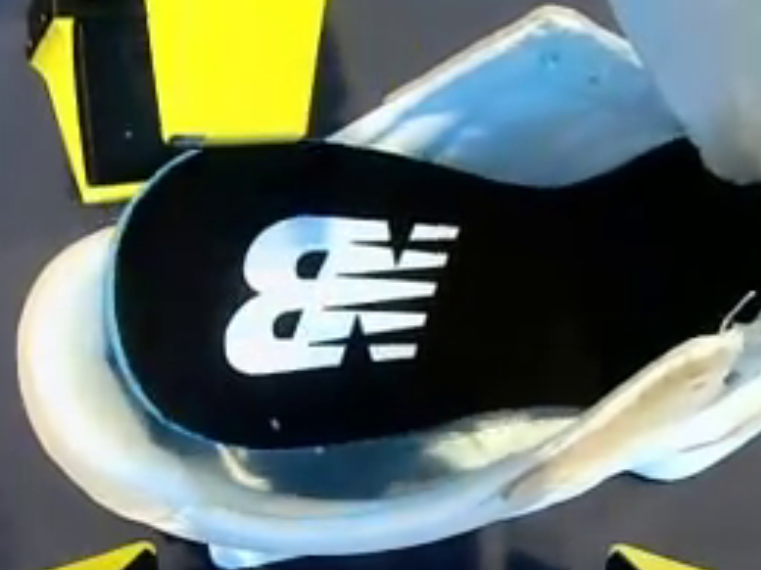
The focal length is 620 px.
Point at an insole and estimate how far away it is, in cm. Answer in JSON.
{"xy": [315, 292], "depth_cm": 11.6}
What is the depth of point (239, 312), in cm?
10.6
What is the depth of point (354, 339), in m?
0.12
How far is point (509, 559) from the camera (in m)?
0.19
